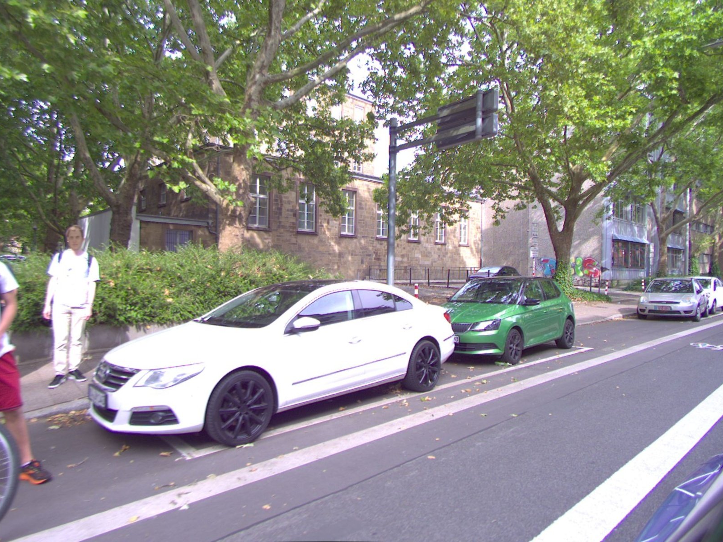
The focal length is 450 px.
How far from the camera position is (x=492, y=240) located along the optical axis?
143 feet

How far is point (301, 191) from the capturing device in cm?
2601

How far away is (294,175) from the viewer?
2784cm

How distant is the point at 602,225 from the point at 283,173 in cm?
2588

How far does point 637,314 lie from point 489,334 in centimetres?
1276

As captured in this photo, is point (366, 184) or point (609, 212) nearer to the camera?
point (366, 184)

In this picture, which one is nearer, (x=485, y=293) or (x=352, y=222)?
(x=485, y=293)

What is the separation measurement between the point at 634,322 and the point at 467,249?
2723cm

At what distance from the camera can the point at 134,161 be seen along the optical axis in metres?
15.7

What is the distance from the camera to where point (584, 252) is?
122 ft

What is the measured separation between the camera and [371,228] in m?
32.7

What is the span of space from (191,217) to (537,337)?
1958 cm

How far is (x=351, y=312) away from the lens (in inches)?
201

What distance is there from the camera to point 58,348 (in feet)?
17.4

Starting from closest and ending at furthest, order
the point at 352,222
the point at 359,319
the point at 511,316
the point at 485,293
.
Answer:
the point at 359,319 < the point at 511,316 < the point at 485,293 < the point at 352,222

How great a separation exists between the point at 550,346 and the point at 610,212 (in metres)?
31.0

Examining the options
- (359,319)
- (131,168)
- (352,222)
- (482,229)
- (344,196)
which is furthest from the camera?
(482,229)

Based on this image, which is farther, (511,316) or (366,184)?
(366,184)

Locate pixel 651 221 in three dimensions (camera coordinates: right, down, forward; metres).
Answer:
(27.11, -4.44, 44.19)

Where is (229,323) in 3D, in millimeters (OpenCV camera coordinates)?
(-1320, 499, 4393)

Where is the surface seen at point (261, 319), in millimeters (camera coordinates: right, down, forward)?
(-1033, 476, 4539)

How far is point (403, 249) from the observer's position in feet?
116

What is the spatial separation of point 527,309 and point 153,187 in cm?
2874
